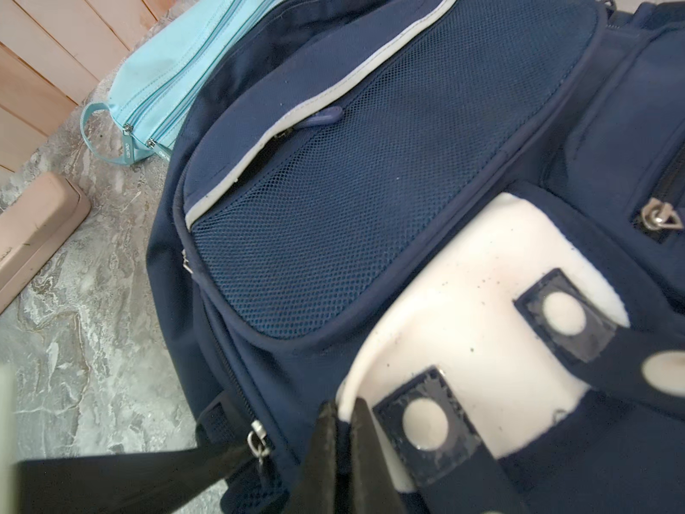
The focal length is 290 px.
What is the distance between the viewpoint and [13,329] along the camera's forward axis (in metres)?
0.30

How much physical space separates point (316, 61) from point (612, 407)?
0.20m

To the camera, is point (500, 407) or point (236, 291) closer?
point (500, 407)

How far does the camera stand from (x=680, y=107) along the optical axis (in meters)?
0.13

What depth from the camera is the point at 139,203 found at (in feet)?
1.01

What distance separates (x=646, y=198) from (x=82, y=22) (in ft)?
2.20

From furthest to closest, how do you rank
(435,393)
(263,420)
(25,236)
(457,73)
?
(25,236) > (457,73) > (263,420) > (435,393)

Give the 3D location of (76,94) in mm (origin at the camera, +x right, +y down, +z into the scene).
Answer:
(-429, -245, 453)

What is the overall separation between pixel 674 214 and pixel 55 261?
0.49 meters

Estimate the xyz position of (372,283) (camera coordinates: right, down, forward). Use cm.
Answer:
(1.1, 1.0, 11.3)

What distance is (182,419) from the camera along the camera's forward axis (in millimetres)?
221

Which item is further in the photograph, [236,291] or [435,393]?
[236,291]

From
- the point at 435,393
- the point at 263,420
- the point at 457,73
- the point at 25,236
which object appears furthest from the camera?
the point at 25,236

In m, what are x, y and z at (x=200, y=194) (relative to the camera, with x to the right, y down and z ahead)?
(-0.073, -0.030, 0.145)

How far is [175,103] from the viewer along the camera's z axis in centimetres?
29.7

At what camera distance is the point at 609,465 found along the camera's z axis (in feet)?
0.30

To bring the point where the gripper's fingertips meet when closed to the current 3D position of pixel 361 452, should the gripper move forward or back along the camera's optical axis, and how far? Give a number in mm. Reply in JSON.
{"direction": "back", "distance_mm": 24}

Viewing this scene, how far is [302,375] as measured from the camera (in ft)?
0.38

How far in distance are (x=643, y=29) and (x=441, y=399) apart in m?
0.22

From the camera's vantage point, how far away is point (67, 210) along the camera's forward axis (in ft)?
1.01

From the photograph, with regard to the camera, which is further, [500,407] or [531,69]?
[531,69]

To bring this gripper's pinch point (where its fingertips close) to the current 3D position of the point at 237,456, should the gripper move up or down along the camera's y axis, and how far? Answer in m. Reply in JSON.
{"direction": "down", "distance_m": 0.026}

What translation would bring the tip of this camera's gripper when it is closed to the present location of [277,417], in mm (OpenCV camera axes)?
(-24, 10, 19)

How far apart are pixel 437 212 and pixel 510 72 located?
81mm

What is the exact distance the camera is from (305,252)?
0.13m

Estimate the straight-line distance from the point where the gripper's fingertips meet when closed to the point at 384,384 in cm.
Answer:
1.9

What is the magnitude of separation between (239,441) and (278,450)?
2.7 cm
